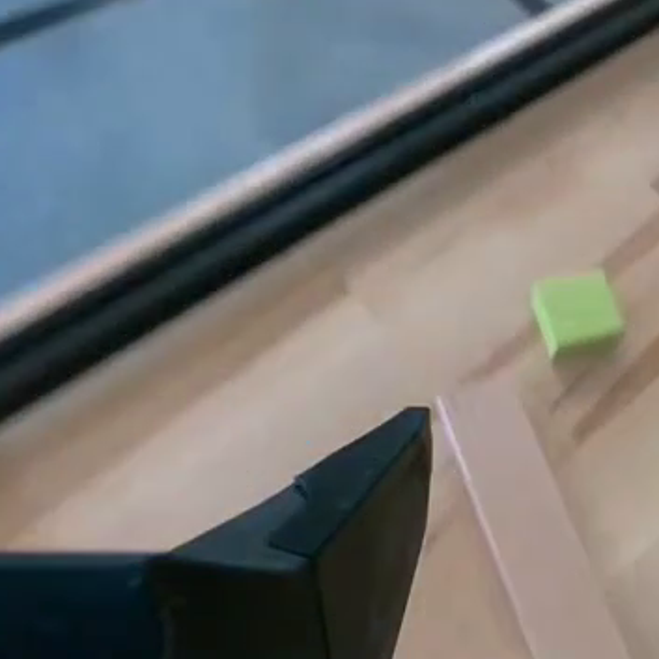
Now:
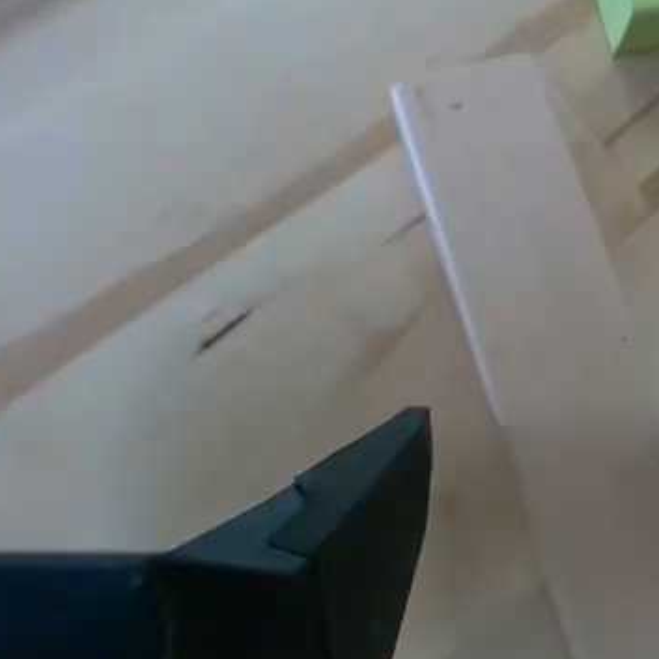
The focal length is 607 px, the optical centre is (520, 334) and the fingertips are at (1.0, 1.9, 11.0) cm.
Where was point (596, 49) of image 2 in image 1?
[541, 357]
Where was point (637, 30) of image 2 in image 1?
[563, 349]
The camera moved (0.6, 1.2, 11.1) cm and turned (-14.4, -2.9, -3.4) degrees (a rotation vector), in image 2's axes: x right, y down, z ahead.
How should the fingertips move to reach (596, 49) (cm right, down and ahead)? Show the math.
Match in image 1: (541, 357)
Lens distortion: small
Corrected for the turn = (541, 357) rotated by (14.4, 2.9, 3.4) degrees = (576, 205)
Parallax in y = 205 − 49 = 156 px
Pixels from centre = 205 − 334 = -129 px
Depth = (focal length × move down − pixels from centre × move ahead) ÷ parallax = (607 × 1.2 − (-129) × 11.1) ÷ 156 = (728.4 − (-1431.9)) ÷ 156 = 2160.3 ÷ 156 = 13.8 cm
Right of the camera = (x − centre x) × depth ÷ focal length = (596 − 520) × 13.8 ÷ 607 = 1.7 cm
Down from the camera = (y − centre y) × depth ÷ focal length = (49 − 334) × 13.8 ÷ 607 = -6.5 cm
From the fingertips = (right, down, depth) − fingertips = (1.7, -6.5, 13.8) − (1.0, 1.9, 11.0) = (0.7, -8.4, 2.8) cm
Would closing now pinch that exact spot? no
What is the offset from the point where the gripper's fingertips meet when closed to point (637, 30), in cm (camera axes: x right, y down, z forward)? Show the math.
Match in image 1: (563, 349)
Lens distortion: small
Corrected for the turn = (563, 349) rotated by (14.4, 2.9, 3.4) degrees = (599, 197)
Parallax in y = 197 − 30 = 167 px
Pixels from centre = 197 − 334 = -137 px
Depth = (focal length × move down − pixels from centre × move ahead) ÷ parallax = (607 × 1.2 − (-137) × 11.1) ÷ 167 = (728.4 − (-1520.7)) ÷ 167 = 2249.1 ÷ 167 = 13.5 cm
Right of the camera = (x − centre x) × depth ÷ focal length = (637 − 520) × 13.5 ÷ 607 = 2.6 cm
Down from the camera = (y − centre y) × depth ÷ focal length = (30 − 334) × 13.5 ÷ 607 = -6.8 cm
From the fingertips = (right, down, depth) − fingertips = (2.6, -6.8, 13.5) − (1.0, 1.9, 11.0) = (1.6, -8.7, 2.5) cm
Would closing now pinch that exact spot? no
